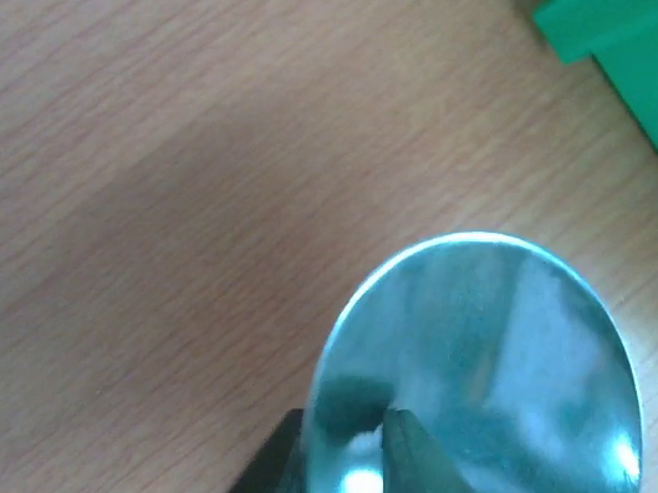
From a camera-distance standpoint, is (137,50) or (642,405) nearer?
(137,50)

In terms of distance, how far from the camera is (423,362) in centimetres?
11.4

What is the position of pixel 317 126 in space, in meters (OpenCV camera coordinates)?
(-0.002, -0.028, 0.116)

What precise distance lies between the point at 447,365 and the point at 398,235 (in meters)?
0.03

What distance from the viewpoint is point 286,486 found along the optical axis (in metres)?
0.06

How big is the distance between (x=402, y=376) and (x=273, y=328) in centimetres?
3.3

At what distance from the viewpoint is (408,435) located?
7.6cm

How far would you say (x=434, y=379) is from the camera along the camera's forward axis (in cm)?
11.4

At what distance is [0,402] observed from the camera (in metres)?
0.11

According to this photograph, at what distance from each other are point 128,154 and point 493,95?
88 millimetres

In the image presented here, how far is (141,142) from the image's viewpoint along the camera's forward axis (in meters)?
0.11

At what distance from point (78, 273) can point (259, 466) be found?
68 mm

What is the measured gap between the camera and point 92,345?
113 mm

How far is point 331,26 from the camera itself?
114 mm

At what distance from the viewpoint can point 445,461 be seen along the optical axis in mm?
67

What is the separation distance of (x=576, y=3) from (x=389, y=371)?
90 millimetres

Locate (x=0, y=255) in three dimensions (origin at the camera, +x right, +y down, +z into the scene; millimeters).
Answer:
(-72, 2, 109)

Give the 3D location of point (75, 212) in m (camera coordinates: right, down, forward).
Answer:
(-0.056, -0.008, 0.110)

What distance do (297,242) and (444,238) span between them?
37mm

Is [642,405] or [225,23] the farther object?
[642,405]

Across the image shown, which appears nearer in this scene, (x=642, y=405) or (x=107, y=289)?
(x=107, y=289)
